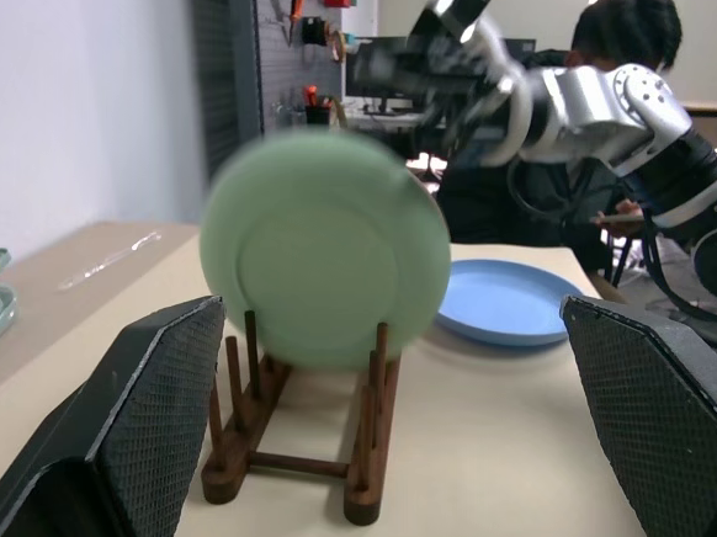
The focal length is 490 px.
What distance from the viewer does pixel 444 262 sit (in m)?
0.350

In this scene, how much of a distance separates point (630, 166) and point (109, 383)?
38.9 centimetres

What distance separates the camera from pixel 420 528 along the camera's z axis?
0.965ft

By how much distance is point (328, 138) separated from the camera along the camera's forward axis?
316mm

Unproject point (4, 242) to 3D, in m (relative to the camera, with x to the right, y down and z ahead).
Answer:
(-0.486, -0.036, 0.647)

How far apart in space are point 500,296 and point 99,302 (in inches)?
18.99

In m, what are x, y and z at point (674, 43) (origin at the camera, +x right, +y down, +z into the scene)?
(0.598, -0.427, 0.919)

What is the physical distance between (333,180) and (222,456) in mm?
195

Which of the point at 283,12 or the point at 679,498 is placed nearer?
the point at 679,498

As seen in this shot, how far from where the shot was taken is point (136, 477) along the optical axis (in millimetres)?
63

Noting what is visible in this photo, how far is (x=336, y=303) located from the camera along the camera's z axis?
14.03 inches

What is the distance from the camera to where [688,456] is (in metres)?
0.066

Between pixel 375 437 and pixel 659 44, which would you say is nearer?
pixel 375 437

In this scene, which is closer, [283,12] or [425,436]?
[425,436]

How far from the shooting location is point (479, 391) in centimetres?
42.3

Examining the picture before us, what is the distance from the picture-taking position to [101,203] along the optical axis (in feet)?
2.769

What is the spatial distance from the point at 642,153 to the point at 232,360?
0.330 metres

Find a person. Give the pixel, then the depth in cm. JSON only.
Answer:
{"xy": [621, 46], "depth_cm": 92.5}
